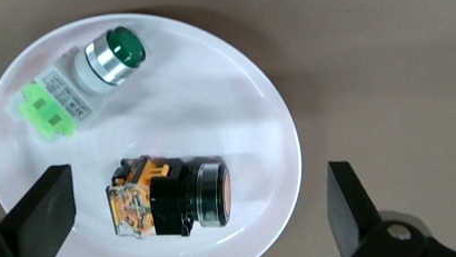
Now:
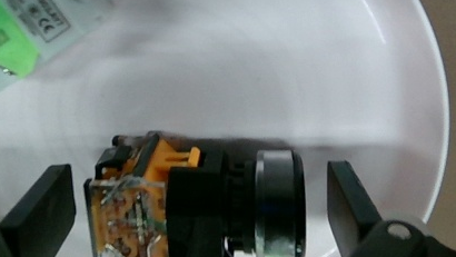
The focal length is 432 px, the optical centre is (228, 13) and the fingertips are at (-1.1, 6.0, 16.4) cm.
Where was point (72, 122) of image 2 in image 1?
[97, 153]
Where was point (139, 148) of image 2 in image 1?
[136, 166]
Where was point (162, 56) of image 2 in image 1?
[144, 113]
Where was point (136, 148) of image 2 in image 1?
[134, 166]
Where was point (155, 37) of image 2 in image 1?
[139, 104]
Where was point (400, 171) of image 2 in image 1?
[287, 170]
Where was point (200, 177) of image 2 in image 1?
[166, 182]
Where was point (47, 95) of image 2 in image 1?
[81, 139]
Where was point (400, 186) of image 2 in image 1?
[288, 178]
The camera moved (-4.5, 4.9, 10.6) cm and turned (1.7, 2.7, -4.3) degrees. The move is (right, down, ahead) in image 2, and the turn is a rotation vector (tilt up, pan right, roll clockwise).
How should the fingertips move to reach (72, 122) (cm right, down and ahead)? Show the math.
Same point in image 1: (97, 153)
Lens distortion: small
Without the rotation = (97, 153) rotated by (-1.7, -2.7, 4.3) degrees = (62, 158)
Disparity in y = 158 − 122 = 36 px
Pixels from centre = 158 − 13 = 145 px
Depth = (focal length × move down − pixels from centre × move ahead) / disparity = (432 × 4.9 − 145 × 10.6) / 36 = (2116.8 − 1537) / 36 = 579.8 / 36 = 16.1 cm
Right of the camera = (x − centre x) × depth / focal length = (72 − 228) × 16.1 / 432 = -5.8 cm
Down from the camera = (y − centre y) × depth / focal length = (122 − 13) × 16.1 / 432 = 4.1 cm
From the fingertips = (right, down, depth) − fingertips = (-5.8, 4.1, 16.1) − (-1.1, 6.0, 16.4) = (-4.7, -1.9, -0.3) cm
If I closed now, would that point be between the fingertips? no
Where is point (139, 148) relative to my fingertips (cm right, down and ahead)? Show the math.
Same point in image 1: (136, 166)
Lens distortion: small
Without the rotation = (136, 166) rotated by (-1.7, -2.7, 4.3) degrees = (101, 174)
Disparity in x = 101 − 139 = -38 px
Pixels from centre = 101 − 228 = -127 px
Depth = (focal length × move right − pixels from centre × move ahead) / disparity = (432 × (-4.5) − (-127) × 10.6) / (-38) = (-1944 − (-1346.2)) / (-38) = -597.8 / (-38) = 15.7 cm
Right of the camera = (x − centre x) × depth / focal length = (139 − 228) × 15.7 / 432 = -3.2 cm
Down from the camera = (y − centre y) × depth / focal length = (148 − 13) × 15.7 / 432 = 4.9 cm
From the fingertips = (right, down, depth) − fingertips = (-3.2, 4.9, 15.7) − (-1.1, 6.0, 16.4) = (-2.1, -1.1, -0.7) cm
If I closed now, would that point be between the fingertips? maybe
